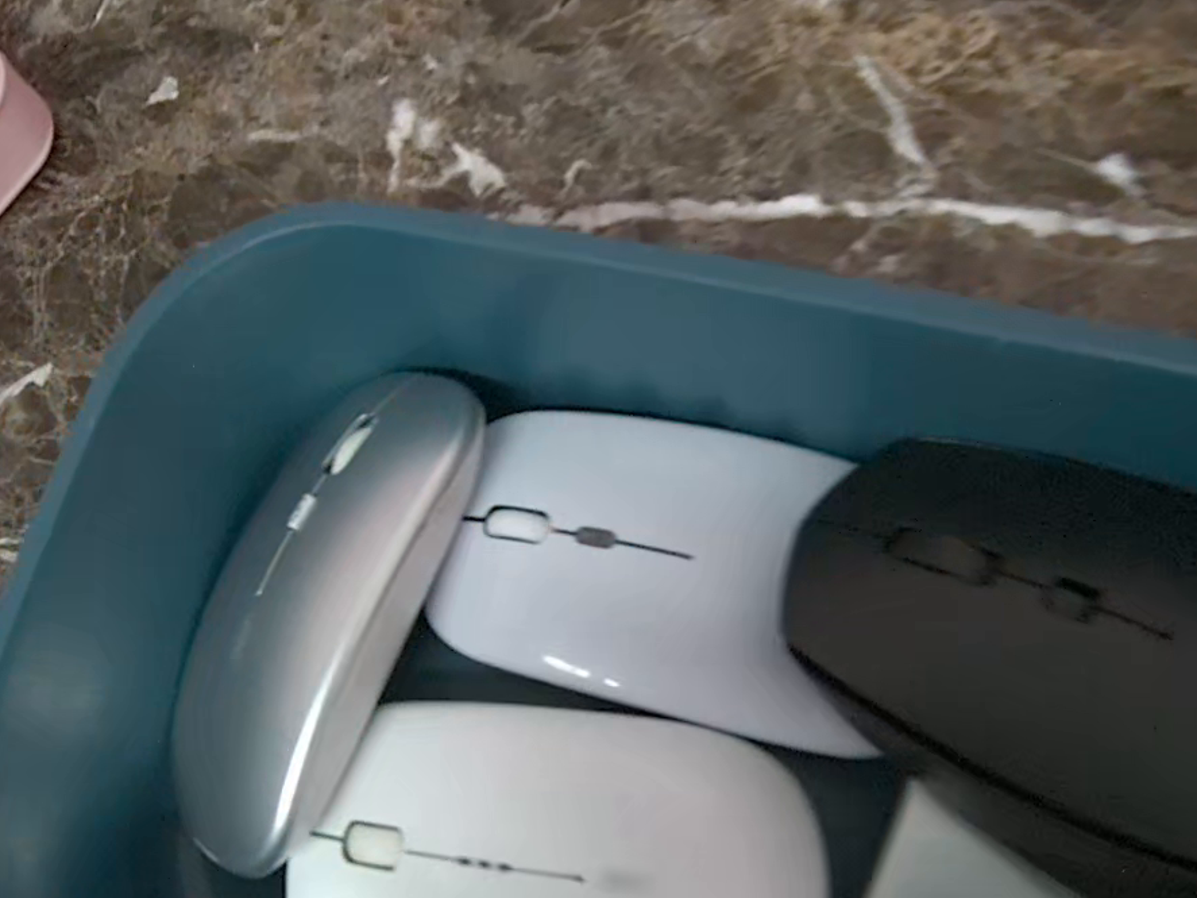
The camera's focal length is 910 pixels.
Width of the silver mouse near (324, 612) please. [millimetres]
~45 mm.

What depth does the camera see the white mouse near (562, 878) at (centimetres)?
~16.7 cm.

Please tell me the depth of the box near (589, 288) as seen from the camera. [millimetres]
~173 mm.

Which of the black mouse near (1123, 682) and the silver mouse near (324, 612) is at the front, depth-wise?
The black mouse.

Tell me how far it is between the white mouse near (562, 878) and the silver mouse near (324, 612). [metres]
~0.068 m.

